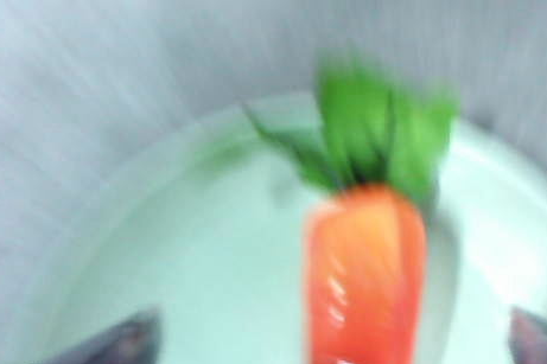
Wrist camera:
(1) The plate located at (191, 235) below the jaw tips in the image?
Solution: No.
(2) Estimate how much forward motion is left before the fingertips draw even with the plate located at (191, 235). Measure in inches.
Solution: Around 3.1 in to go.
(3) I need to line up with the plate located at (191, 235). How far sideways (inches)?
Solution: Should be 2.2 in left.
